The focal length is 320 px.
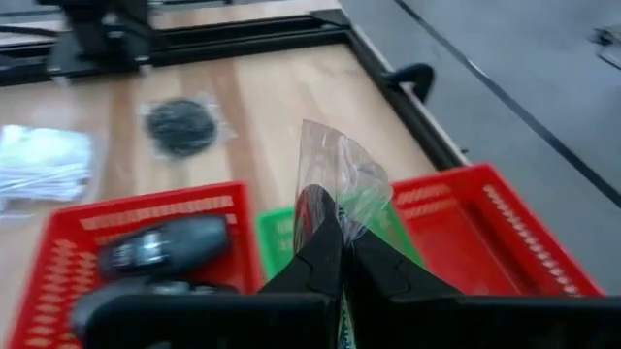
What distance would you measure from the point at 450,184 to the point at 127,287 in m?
0.279

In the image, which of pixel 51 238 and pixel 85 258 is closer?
pixel 51 238

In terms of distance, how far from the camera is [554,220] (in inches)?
53.71

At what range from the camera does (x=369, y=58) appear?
47.2 centimetres

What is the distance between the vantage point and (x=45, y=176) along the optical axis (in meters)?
0.304

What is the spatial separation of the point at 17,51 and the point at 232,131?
34.1 cm

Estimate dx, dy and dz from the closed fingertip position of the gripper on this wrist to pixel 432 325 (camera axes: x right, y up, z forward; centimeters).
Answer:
(0.6, -0.2, -6.7)

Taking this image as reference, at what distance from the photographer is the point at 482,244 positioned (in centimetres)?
29.9

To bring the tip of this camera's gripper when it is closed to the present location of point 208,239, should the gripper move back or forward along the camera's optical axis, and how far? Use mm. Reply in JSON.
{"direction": "forward", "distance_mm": 141}

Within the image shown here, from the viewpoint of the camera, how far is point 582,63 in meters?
2.213

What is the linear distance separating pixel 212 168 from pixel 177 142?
0.057 metres

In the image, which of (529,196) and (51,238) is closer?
(51,238)

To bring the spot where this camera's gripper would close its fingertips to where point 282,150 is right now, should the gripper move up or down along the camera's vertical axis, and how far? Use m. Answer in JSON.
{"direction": "up", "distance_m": 0.048}

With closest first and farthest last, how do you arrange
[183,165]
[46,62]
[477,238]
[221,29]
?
[477,238] < [183,165] < [46,62] < [221,29]

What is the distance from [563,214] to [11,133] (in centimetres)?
179.9

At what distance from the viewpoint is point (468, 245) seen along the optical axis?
29.8 centimetres

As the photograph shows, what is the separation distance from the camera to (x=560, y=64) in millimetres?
2194

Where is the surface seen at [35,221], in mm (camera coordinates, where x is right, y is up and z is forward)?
(-262, -43, 296)

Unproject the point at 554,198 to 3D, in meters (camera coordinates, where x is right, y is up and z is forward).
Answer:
(1.125, -0.103, 1.443)

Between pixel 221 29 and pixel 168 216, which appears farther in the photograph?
pixel 221 29

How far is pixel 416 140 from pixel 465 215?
11.3 centimetres

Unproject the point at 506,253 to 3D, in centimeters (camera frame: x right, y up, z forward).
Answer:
(17.9, -7.1, 28.6)

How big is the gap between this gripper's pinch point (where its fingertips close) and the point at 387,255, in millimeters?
35

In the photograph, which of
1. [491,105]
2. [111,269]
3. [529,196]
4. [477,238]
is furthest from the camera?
[491,105]

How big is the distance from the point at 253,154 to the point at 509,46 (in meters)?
2.675

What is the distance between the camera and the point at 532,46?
7.685 ft

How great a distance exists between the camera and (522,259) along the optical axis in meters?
0.273
